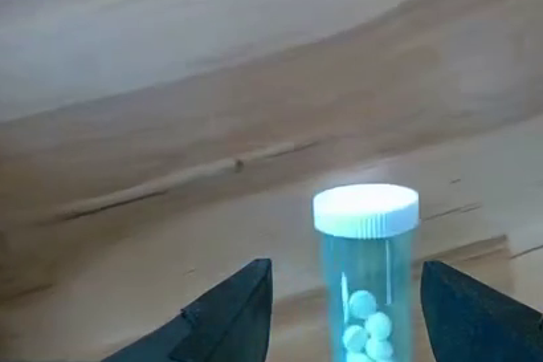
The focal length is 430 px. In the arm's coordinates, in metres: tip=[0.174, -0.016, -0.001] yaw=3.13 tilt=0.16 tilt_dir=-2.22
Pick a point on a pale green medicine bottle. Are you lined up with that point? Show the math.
Pale green medicine bottle: pixel (363, 214)
Where the gripper would land: (348, 267)
Offset right in the picture ≈ 0.003 m
Offset up in the picture ≈ 0.017 m
Picture right, in the arm's axes = (cos(yaw), sin(yaw)) = (cos(3.13), sin(3.13)) = (-1.000, 0.012)
Picture up, in the arm's axes = (-sin(yaw), cos(yaw)) = (-0.012, -1.000)
Move = offset right × picture right + offset up × picture up = 0.003 × (-1.000, 0.012) + 0.017 × (-0.012, -1.000) = (-0.003, -0.017) m
Target = tip + move = (0.174, -0.016) + (-0.003, -0.017) = (0.171, -0.033) m
Distance to move = √((-0.003)² + (-0.017)²) = 0.017 m
Lined up (within 0.02 m)? 0.017 < 0.02, so yes
